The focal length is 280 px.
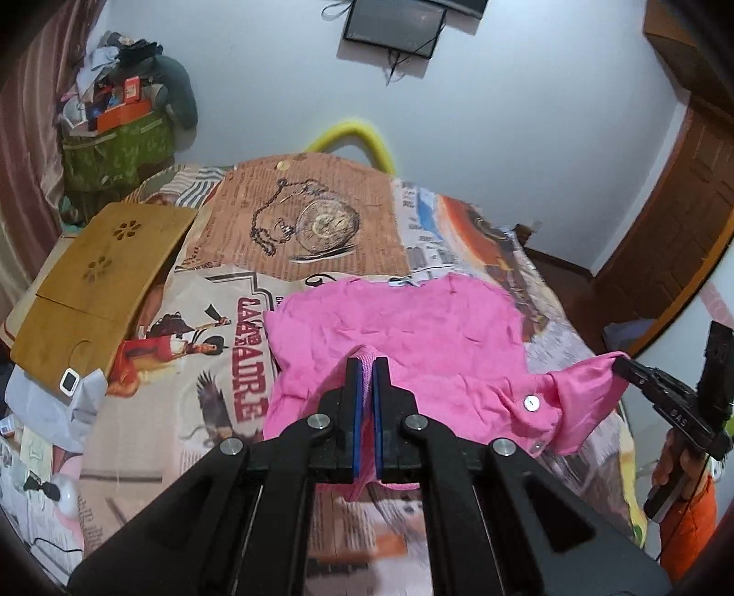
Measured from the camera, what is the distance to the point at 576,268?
1887 millimetres

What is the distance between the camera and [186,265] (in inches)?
16.31

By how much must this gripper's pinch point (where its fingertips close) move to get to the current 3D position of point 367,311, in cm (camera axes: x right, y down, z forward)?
(-0.1, -1.3, 25.8)

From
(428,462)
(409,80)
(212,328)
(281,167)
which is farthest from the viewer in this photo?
(409,80)

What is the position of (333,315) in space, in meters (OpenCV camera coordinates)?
(-0.047, 0.027, 0.382)

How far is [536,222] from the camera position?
5.256 feet

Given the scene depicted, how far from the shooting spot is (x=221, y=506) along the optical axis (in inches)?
1.73

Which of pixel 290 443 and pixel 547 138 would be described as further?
pixel 547 138

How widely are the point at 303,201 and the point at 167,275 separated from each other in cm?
32.5

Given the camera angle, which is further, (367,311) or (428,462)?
(367,311)

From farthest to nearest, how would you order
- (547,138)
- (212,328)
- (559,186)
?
(559,186) → (547,138) → (212,328)

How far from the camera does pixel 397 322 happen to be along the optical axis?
1.238 feet

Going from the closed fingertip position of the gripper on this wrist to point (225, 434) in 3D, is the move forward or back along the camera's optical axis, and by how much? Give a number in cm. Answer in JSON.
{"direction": "forward", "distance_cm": 10.6}

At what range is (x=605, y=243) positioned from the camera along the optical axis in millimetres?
1712

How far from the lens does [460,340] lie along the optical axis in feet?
1.123

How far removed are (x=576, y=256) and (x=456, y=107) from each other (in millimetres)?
1567

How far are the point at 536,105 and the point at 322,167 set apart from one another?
50.37 inches

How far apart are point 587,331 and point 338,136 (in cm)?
188.1

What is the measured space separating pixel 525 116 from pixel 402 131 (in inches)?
27.38

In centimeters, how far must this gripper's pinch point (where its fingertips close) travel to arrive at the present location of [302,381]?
17.0

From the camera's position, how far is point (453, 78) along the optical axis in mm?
1003

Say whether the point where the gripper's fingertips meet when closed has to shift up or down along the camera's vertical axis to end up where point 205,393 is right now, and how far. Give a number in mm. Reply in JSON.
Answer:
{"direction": "down", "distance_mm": 71}

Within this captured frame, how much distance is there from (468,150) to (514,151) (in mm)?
287

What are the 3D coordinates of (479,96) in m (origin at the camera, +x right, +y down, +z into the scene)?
(0.550, -0.987, 1.059)

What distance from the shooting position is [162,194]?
0.614 m

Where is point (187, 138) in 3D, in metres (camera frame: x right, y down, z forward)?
(-0.996, -0.864, 1.135)

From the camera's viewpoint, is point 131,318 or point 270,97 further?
point 270,97
